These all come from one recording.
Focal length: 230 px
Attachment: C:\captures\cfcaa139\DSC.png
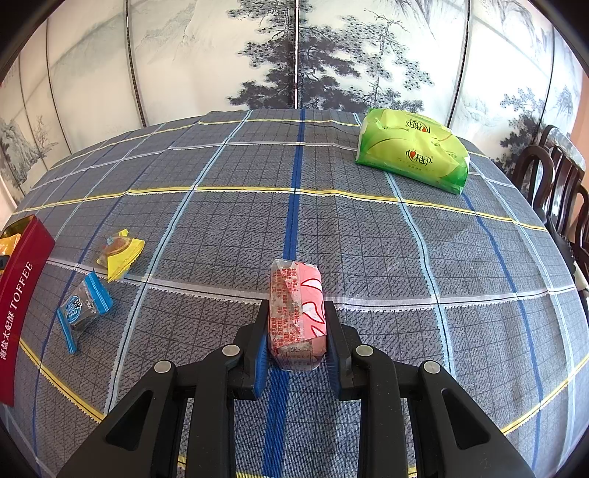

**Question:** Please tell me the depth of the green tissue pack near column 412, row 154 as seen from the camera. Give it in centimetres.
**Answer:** The depth is 20.2 centimetres.

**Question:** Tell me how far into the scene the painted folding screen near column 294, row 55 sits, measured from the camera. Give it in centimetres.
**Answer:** Approximately 39.4 centimetres.

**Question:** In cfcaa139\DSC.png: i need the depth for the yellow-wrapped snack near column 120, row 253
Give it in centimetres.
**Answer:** Looks like 12.9 centimetres.

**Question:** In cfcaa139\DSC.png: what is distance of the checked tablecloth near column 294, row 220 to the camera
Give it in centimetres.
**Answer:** The depth is 17.9 centimetres.

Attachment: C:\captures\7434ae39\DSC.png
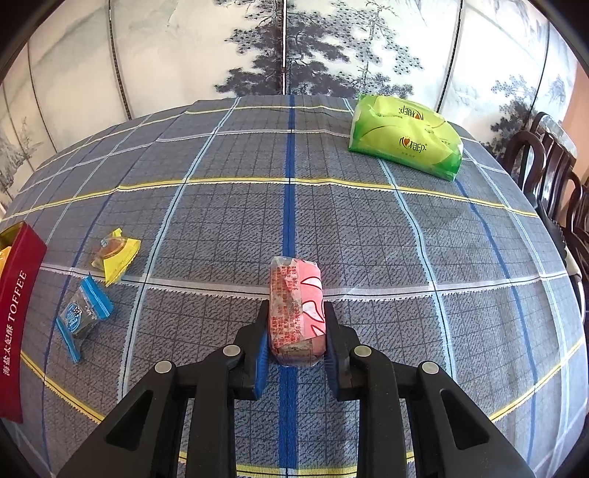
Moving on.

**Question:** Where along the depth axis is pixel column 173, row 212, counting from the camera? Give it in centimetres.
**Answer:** Somewhere near 17.5 centimetres.

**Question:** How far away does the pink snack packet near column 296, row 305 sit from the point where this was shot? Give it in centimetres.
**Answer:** I'd estimate 9.9 centimetres.

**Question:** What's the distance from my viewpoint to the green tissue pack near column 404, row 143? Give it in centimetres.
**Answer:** Looks like 20.0 centimetres.

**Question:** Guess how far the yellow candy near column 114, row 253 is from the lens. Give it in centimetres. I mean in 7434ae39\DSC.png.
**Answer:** Around 12.4 centimetres.

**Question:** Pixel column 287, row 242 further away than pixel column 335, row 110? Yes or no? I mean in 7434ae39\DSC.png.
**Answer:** no

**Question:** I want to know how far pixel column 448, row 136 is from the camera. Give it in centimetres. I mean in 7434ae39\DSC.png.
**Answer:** Looks like 19.4 centimetres.

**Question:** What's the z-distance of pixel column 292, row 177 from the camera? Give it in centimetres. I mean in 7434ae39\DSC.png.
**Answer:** The camera is 20.3 centimetres from pixel column 292, row 177.

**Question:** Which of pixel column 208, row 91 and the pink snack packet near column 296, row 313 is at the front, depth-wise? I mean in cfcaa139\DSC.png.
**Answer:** The pink snack packet near column 296, row 313 is the nearer one.

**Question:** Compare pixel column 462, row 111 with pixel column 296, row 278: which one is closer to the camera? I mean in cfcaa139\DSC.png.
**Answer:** Pixel column 296, row 278 is closer.

